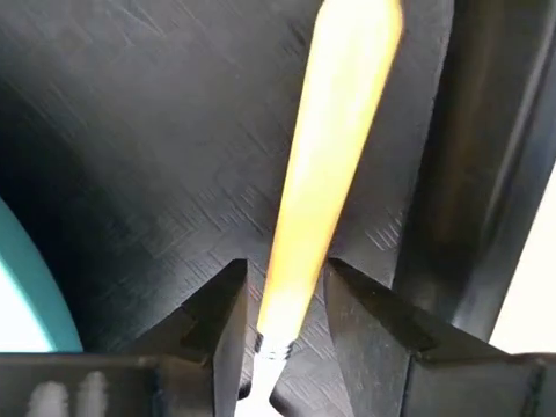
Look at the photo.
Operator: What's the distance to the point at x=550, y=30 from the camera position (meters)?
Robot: 0.078 meters
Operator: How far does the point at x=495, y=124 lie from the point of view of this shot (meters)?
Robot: 0.089 meters
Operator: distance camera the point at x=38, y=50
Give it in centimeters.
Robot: 10.1 centimeters
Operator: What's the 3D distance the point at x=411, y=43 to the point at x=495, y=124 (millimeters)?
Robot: 28 millimeters
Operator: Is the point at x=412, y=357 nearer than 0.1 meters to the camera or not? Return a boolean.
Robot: true
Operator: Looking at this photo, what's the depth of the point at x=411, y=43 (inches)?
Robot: 3.8 inches
